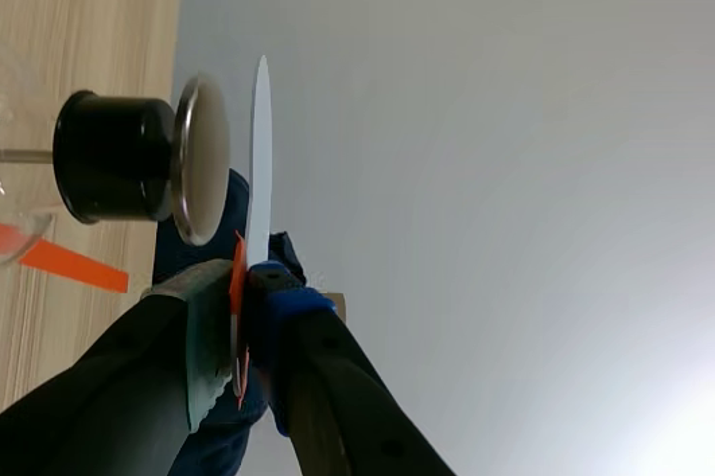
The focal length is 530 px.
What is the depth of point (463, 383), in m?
1.297
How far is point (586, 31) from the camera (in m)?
0.874
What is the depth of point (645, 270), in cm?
107.7
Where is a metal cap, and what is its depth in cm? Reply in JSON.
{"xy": [201, 133], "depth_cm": 14.1}
